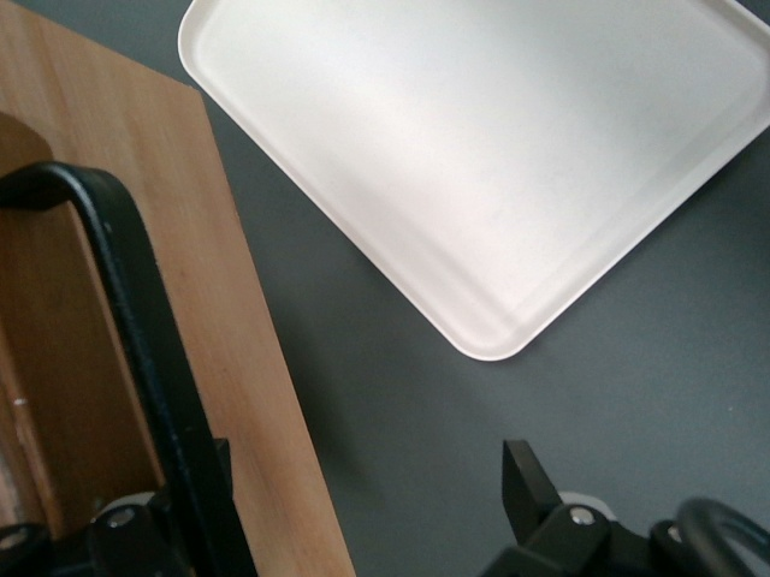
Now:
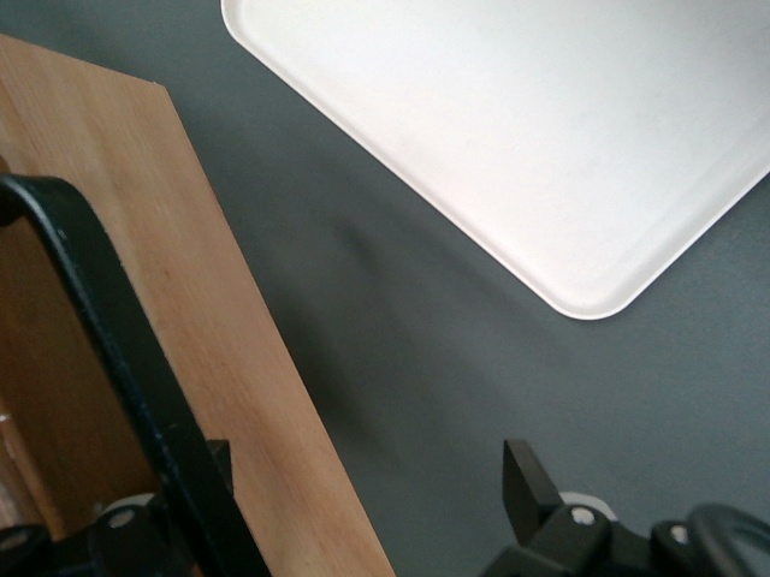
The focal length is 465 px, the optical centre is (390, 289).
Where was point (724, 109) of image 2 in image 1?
[611, 177]
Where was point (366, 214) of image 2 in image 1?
[295, 244]
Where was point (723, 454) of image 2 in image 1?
[606, 499]
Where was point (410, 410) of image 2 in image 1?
[324, 435]
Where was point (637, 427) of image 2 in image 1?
hidden
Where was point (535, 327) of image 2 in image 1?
[441, 363]
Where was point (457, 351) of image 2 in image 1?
[370, 381]
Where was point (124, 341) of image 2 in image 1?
on the gripper
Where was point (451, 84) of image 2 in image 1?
[377, 132]
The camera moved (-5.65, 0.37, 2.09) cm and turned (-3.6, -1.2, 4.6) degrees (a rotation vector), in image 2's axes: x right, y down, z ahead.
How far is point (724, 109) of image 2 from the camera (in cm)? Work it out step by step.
Same point in image 1: (611, 177)
Lens distortion: small
Without the rotation = (611, 177) rotated by (3.6, 1.2, -4.6) degrees = (616, 126)
Parallax in x = 616 - 724 = -108 px
Pixels from centre = 616 - 390 = 226 px
Depth = (focal length × move right - pixels from centre × move ahead) / parallax = (465 × (-5.65) - 226 × 2.09) / (-108) = (-2627.25 - 472.34) / (-108) = -3099.59 / (-108) = 28.7 cm
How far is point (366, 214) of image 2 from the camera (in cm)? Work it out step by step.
Same point in image 1: (295, 244)
Lens distortion: small
Without the rotation = (295, 244) rotated by (3.6, 1.2, -4.6) degrees = (300, 222)
Parallax in x = 300 - 366 = -66 px
Pixels from centre = 300 - 390 = -90 px
Depth = (focal length × move right - pixels from centre × move ahead) / parallax = (465 × (-5.65) - (-90) × 2.09) / (-66) = (-2627.25 - (-188.1)) / (-66) = -2439.15 / (-66) = 37.0 cm
